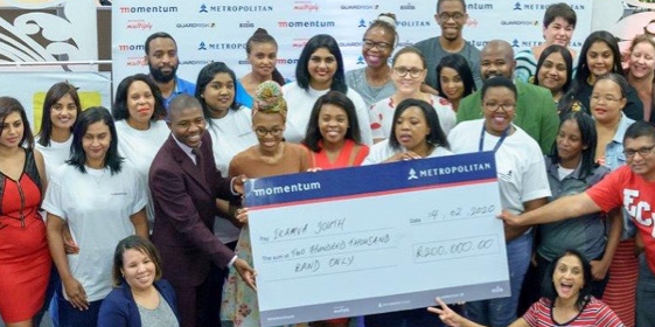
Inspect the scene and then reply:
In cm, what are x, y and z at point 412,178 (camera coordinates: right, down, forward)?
(35, 6, 458)

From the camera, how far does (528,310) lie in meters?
4.76

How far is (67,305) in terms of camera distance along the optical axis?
192 inches

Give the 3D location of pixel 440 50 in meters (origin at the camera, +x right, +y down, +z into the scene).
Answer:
(0.63, -0.63, 6.14)

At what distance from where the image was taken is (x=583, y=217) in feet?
15.6

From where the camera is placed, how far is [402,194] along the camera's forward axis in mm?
4595

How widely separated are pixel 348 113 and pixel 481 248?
826mm

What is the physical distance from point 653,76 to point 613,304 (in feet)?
5.17

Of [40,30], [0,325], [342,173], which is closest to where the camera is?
[342,173]

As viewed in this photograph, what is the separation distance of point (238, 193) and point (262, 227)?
0.34 metres

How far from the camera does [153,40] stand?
5753 millimetres

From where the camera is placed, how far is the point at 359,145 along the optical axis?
4.93 metres

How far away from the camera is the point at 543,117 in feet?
17.0

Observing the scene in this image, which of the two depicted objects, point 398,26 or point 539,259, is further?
point 398,26

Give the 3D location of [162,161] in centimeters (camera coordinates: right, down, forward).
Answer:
(-69, -1, 465)

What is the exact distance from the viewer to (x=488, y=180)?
4.61 metres

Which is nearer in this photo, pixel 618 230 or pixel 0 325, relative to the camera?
pixel 618 230

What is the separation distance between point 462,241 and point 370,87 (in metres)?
1.34

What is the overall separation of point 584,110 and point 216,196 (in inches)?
70.1

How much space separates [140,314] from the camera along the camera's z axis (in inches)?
172

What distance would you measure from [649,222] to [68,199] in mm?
2427

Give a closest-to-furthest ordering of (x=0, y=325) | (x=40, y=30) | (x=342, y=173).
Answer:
(x=342, y=173), (x=0, y=325), (x=40, y=30)

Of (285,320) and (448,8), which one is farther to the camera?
(448,8)
